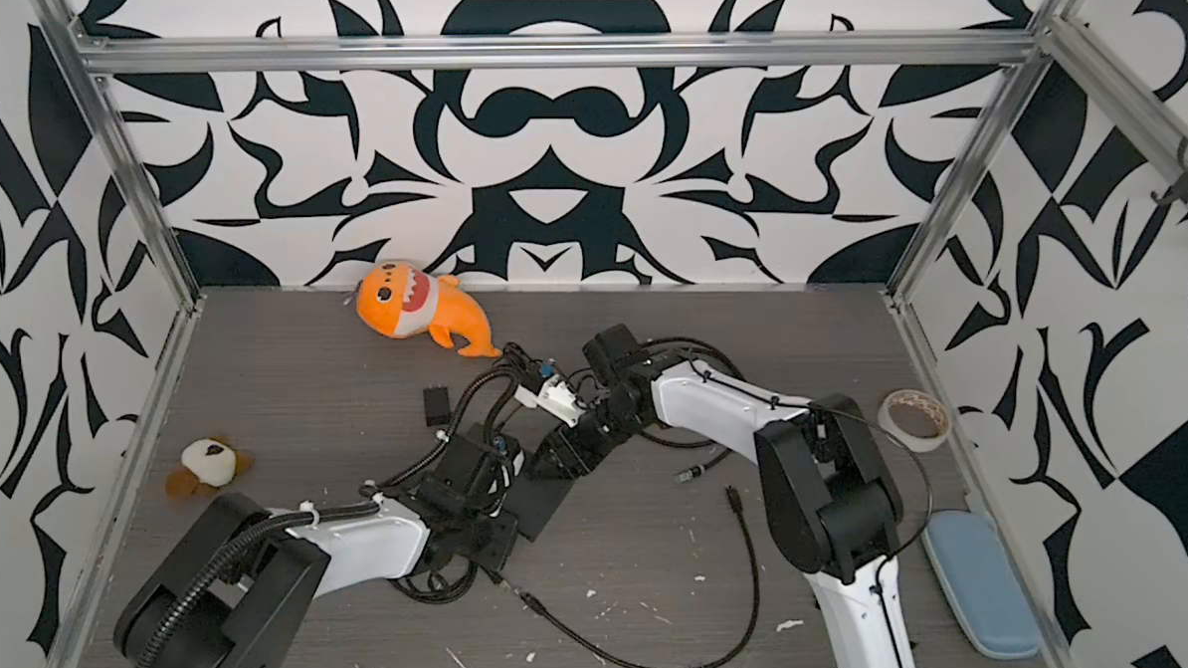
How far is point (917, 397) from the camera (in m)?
1.09
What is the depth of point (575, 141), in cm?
108.7
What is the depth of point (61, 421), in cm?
95.4
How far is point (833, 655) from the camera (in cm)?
67.8
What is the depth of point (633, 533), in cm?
97.2
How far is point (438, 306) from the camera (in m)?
1.13
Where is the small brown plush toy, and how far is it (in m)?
(209, 463), 0.997 m
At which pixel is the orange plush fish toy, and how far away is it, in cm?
(399, 300), 110.6 cm
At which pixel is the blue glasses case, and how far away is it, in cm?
(983, 586), 89.9 cm
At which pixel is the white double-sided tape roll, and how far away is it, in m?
(917, 421), 1.078 m
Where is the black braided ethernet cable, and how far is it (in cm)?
(541, 612), 89.7 cm
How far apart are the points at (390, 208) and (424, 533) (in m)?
0.64
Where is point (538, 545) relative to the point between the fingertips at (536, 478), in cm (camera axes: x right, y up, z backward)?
0.1, -7.9, 4.3
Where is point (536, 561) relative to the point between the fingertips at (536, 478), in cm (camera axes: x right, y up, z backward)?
-0.2, -9.5, 6.5
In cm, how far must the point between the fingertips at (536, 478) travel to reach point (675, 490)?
18.6
